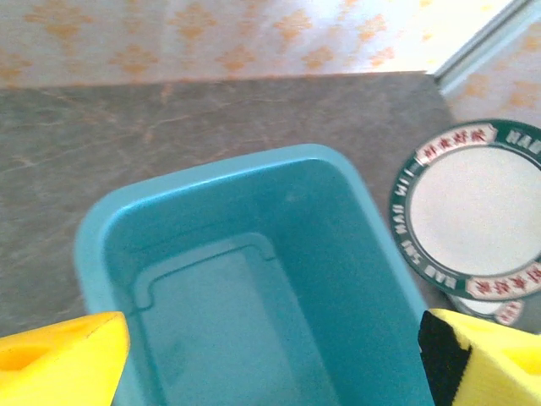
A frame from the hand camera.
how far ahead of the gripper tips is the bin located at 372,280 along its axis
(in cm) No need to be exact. 17
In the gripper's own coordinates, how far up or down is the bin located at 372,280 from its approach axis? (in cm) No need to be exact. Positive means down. 12
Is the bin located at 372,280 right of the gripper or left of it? right
